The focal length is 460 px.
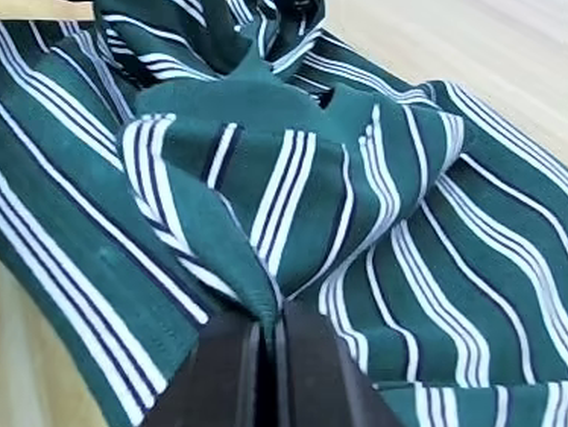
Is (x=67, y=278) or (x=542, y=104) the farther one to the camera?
(x=542, y=104)

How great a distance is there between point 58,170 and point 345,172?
0.348 ft

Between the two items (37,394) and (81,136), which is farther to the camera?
(81,136)

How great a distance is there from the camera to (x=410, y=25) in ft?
1.26

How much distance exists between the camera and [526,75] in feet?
1.13

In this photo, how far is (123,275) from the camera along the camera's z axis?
0.14 meters

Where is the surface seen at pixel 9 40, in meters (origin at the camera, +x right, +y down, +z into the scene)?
(-0.130, -0.081, 0.227)

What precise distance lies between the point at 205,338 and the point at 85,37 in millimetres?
208

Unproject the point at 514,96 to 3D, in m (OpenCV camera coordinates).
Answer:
(0.148, -0.074, 0.314)

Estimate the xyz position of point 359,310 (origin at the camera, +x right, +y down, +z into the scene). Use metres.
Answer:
(0.023, 0.030, 0.140)

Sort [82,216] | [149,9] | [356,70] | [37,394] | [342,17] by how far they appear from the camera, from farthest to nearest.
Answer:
[342,17] → [356,70] → [149,9] → [82,216] → [37,394]

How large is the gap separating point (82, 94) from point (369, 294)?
14.7 cm

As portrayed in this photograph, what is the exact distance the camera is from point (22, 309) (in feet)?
0.46

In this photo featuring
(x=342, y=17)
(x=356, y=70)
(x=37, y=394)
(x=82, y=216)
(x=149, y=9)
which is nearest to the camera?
(x=37, y=394)

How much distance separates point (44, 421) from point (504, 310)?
0.15 metres

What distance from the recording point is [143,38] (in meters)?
0.20

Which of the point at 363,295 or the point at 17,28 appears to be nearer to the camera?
the point at 363,295

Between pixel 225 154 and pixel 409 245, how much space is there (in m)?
0.08

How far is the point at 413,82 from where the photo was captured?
0.30 metres

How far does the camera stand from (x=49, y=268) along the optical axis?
0.15 m

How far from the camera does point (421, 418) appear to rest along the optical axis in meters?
0.12

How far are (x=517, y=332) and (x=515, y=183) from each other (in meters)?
0.08

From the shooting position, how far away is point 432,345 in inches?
5.47
